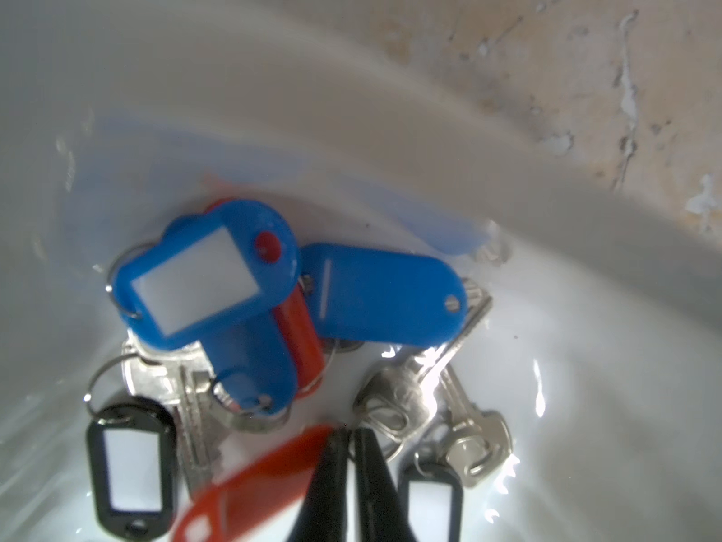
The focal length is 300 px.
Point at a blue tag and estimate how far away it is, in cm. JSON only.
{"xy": [395, 285], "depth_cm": 7.8}
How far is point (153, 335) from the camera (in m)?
0.07
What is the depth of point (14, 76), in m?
0.07
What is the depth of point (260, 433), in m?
0.09
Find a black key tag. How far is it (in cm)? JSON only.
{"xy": [130, 432], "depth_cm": 8.1}
